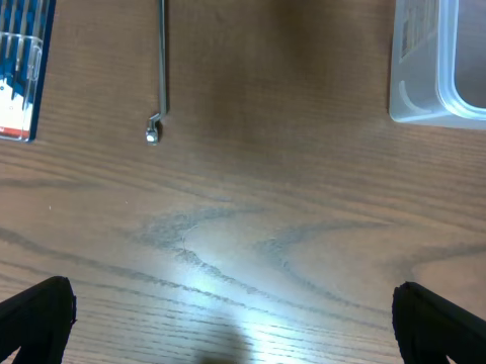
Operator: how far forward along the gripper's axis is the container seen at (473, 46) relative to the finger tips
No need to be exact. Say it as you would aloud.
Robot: Two hundred twenty millimetres.
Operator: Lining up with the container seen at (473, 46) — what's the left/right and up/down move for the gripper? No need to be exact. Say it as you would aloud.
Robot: Right one hundred ninety-seven millimetres; up fifty-five millimetres.
